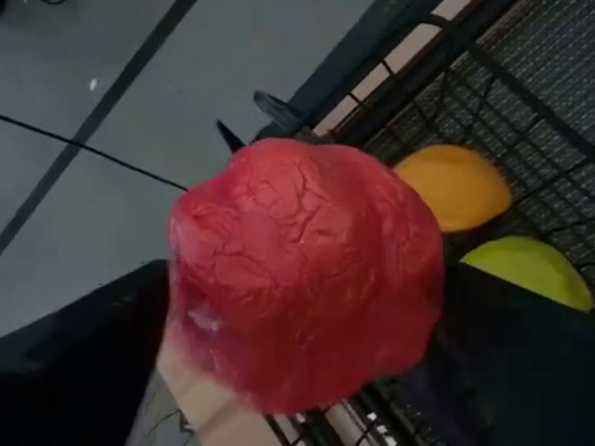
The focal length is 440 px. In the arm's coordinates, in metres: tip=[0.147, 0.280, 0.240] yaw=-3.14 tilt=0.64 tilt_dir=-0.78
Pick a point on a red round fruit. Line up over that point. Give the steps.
Red round fruit: at (306, 272)
Where the gripper would land: (316, 284)
Gap right in the image ~ 0.004 m
Gap up in the image ~ 0.004 m
Image right, in the arm's axes = (cos(yaw), sin(yaw)) = (cos(-3.14), sin(-3.14)) = (-1.000, -0.002)
Image up, in the arm's axes = (-sin(yaw), cos(yaw)) = (0.002, -1.000)
Move = gap right * image right + gap up * image up = 0.004 * (-1.000, -0.002) + 0.004 * (0.002, -1.000) = (-0.004, -0.004) m
Target = tip + move = (0.147, 0.280) + (-0.004, -0.004) = (0.143, 0.276) m
Distance to move = sqrt((-0.004)**2 + (-0.004)**2) = 0.006 m
Already lined up (within 0.02 m)? 0.006 < 0.02, so yes
